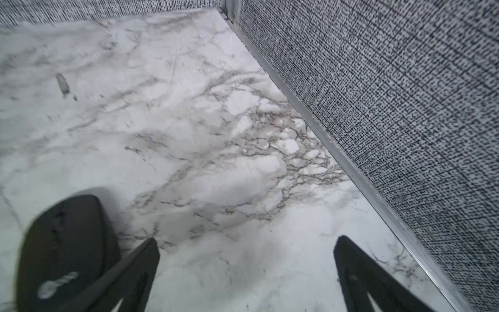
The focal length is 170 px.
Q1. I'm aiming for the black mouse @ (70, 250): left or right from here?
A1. left

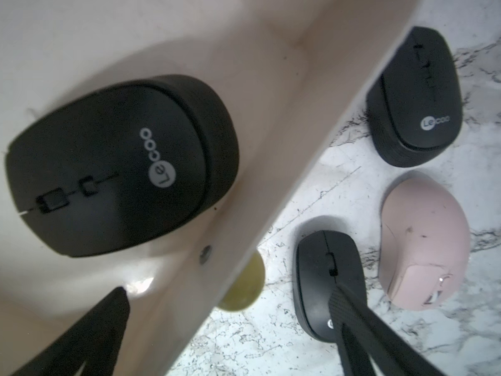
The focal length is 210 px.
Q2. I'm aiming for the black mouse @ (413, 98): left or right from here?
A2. right

